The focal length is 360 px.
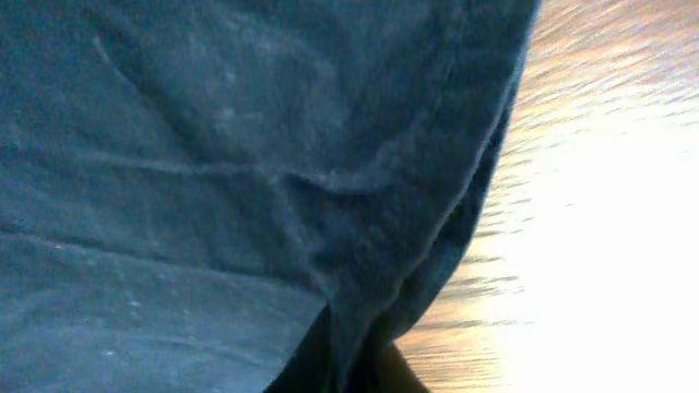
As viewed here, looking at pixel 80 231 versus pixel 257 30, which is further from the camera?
pixel 80 231

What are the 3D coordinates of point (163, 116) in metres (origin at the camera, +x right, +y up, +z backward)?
(-0.052, 0.023, -0.101)

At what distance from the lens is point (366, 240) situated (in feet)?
0.340

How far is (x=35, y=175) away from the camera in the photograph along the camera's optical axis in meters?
0.113

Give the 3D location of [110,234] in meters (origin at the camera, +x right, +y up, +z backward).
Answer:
(-0.079, -0.013, -0.118)

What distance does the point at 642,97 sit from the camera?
0.076 metres

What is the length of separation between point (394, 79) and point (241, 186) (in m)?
0.053

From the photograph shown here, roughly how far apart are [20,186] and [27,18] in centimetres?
5.3

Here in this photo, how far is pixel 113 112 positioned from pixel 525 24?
4.38 inches

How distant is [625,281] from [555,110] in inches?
1.92

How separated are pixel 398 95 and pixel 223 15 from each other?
0.048 meters

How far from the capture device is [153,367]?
0.138 m

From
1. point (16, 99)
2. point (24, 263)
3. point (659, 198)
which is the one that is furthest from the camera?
point (24, 263)

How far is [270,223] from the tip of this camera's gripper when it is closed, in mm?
37

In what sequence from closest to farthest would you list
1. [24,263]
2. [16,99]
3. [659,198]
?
1. [659,198]
2. [16,99]
3. [24,263]

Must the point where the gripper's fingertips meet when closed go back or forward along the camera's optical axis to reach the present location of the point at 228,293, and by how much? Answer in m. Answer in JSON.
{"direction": "forward", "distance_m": 0.024}

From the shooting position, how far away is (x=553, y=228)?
8.9cm

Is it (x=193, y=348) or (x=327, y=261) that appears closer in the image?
(x=327, y=261)

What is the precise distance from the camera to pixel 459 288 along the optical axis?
101 millimetres

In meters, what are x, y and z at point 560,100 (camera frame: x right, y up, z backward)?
(0.049, 0.021, -0.080)

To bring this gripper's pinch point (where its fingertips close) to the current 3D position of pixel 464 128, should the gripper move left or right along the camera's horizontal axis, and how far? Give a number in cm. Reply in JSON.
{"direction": "right", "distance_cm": 3.0}

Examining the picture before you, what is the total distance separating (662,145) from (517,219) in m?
0.034

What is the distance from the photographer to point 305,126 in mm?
95

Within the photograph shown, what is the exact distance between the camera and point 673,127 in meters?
0.077

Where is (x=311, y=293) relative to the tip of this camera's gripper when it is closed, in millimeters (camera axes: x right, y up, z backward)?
(-11, 4, -17)

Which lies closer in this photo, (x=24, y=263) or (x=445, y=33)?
(x=445, y=33)

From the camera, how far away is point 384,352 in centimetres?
6.6
